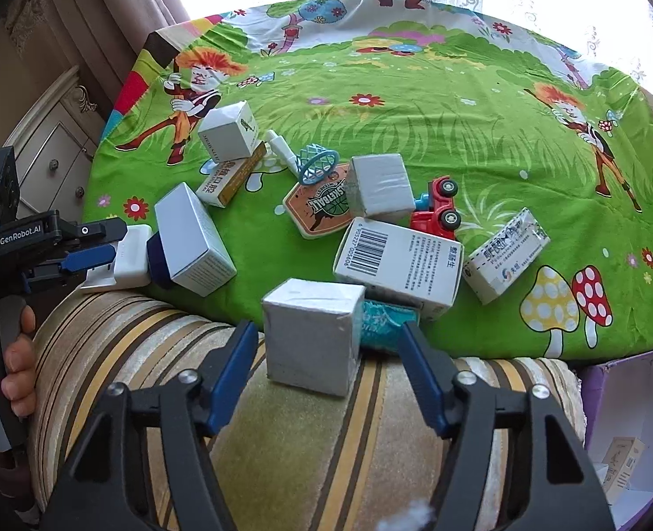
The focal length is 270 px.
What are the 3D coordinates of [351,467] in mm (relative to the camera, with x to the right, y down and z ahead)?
(10, 81, 85)

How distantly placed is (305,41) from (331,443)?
1.879 ft

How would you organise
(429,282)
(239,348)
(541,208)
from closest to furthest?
(239,348) → (429,282) → (541,208)

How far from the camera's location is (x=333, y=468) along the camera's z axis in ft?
0.279

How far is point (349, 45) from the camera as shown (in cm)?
34.8

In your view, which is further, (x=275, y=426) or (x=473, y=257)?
(x=473, y=257)

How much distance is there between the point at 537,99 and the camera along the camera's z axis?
247 millimetres

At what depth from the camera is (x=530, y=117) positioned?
0.758 feet

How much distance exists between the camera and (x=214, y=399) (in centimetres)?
6.8

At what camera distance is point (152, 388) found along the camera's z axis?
68 mm

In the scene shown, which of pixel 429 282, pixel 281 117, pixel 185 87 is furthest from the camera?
pixel 185 87

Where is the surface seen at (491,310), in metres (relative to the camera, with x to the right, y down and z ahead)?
(0.114, 0.033, 0.162)

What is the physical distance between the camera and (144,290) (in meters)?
0.203

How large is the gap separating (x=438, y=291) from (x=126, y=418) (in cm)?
14.6

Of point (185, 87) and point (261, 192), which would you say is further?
point (185, 87)

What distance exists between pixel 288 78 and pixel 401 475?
427mm

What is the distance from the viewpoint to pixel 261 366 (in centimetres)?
13.2

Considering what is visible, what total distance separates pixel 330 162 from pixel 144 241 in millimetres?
180

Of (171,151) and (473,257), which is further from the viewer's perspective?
(171,151)

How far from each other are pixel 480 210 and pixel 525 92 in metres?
0.280

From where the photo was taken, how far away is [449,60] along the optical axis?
0.299 m

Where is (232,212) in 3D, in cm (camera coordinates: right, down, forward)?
(-8.2, -4.6, 22.4)

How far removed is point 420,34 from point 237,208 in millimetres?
470
